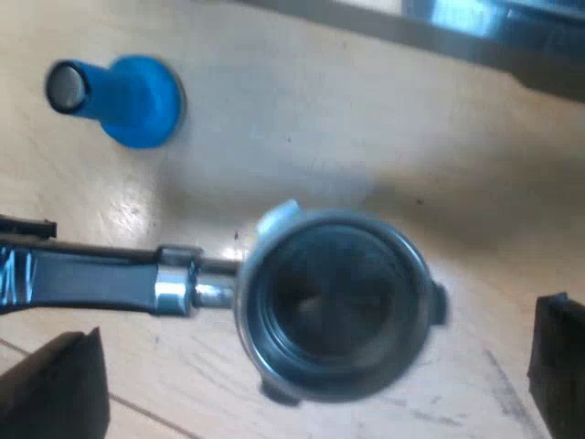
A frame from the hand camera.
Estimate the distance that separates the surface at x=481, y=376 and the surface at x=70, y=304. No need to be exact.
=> 203 millimeters.
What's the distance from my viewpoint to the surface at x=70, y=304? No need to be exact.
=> 190 millimeters.
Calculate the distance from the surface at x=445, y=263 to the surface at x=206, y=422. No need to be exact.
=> 168 millimeters.
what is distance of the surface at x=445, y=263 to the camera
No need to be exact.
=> 287 millimeters.
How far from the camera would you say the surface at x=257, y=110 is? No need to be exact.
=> 304 millimeters.
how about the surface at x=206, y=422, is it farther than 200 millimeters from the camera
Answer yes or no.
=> Yes.
